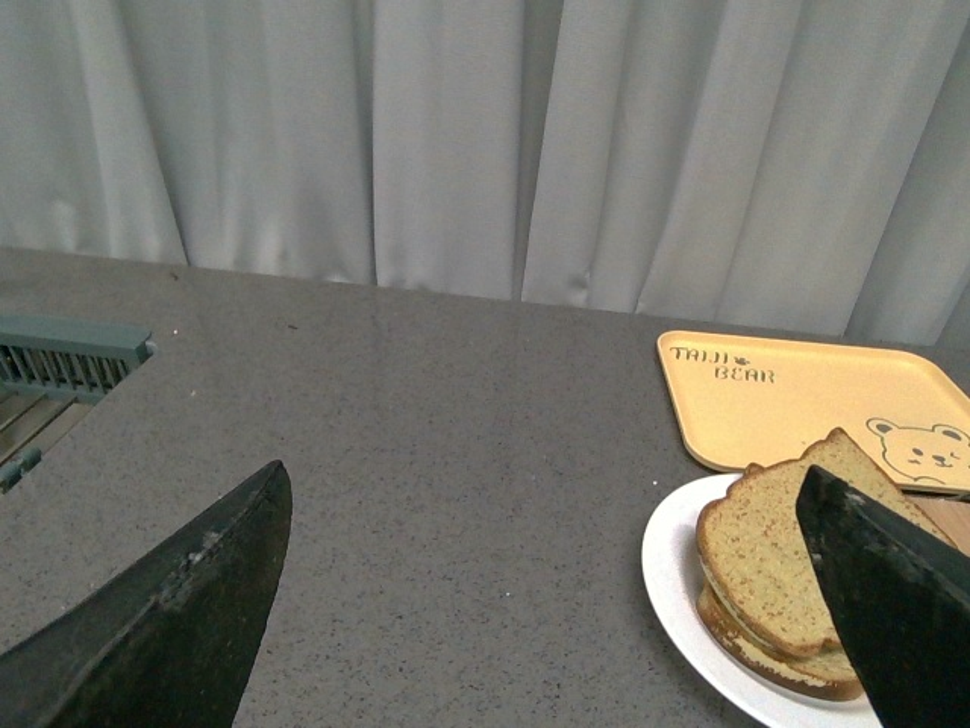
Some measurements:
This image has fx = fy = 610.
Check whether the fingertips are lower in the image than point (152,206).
yes

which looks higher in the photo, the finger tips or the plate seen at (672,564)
the finger tips

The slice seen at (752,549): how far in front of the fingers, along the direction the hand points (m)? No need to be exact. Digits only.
0.19

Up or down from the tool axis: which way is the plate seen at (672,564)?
down

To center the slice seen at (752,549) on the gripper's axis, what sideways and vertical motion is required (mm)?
right by 155, down by 213

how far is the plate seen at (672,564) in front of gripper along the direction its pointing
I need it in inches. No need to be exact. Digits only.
8

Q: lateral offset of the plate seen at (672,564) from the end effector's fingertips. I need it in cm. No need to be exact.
right by 11

